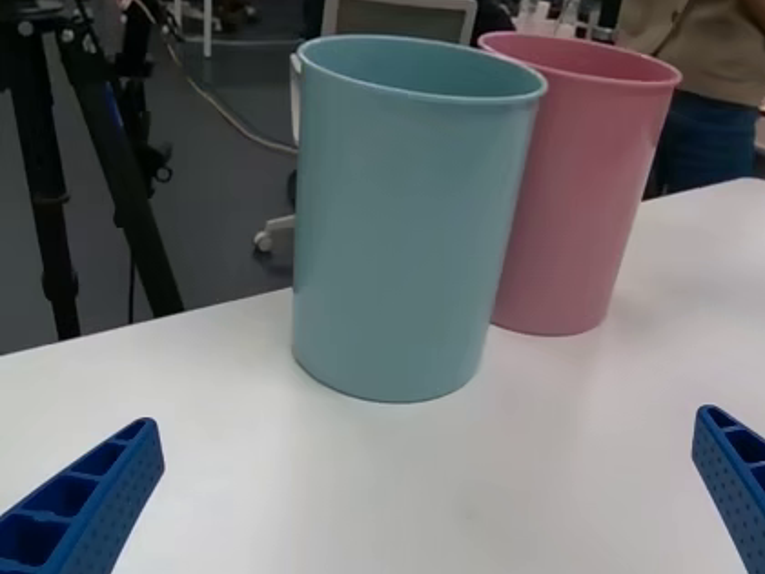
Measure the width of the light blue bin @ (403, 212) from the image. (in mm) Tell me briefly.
About 134 mm, judging by the image.
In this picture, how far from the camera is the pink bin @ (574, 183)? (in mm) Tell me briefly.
Around 514 mm.
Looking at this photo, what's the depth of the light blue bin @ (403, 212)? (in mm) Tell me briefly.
402 mm or so.
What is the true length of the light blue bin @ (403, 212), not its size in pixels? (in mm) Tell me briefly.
Roughly 252 mm at its longest.
